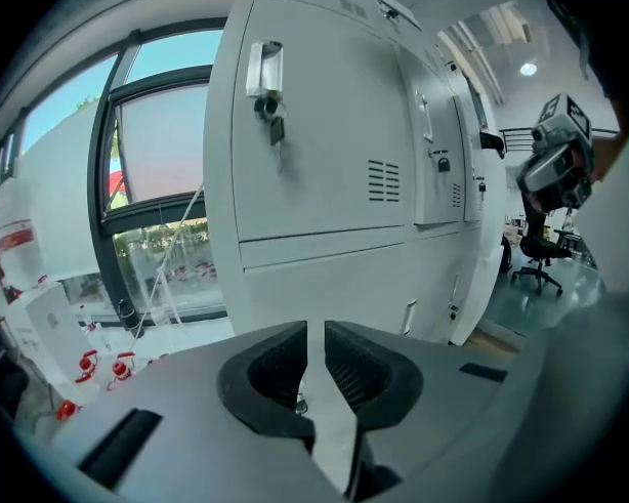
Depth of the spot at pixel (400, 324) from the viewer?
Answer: 0.330 m
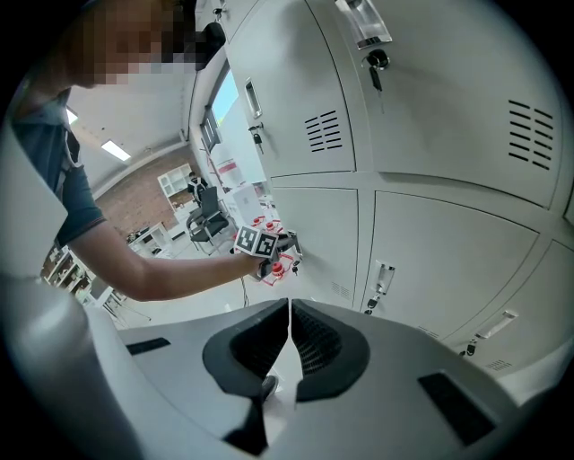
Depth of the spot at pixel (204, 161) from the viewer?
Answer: 2.991 m
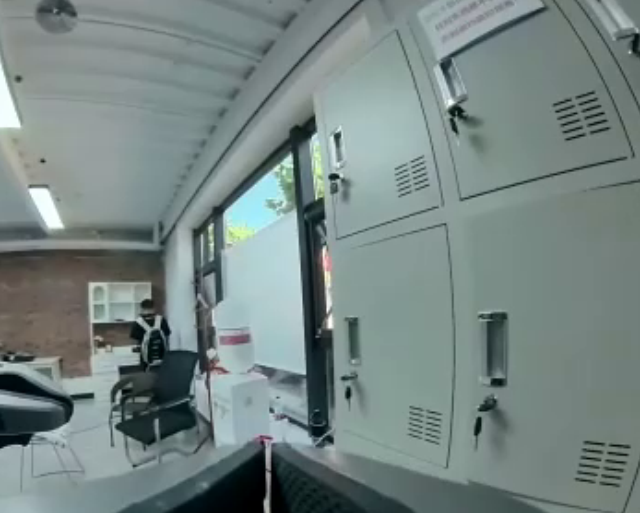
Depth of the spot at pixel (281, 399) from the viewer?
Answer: 2.220 m
